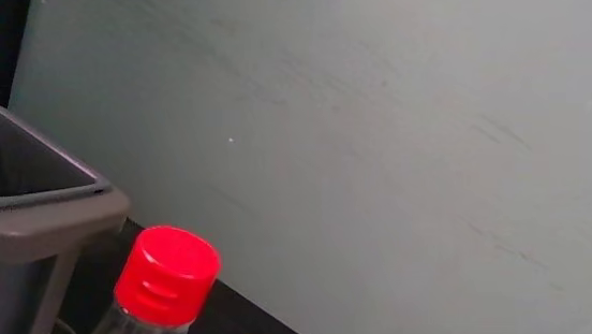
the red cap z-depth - 13.1 cm
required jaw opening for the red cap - 2.7 cm
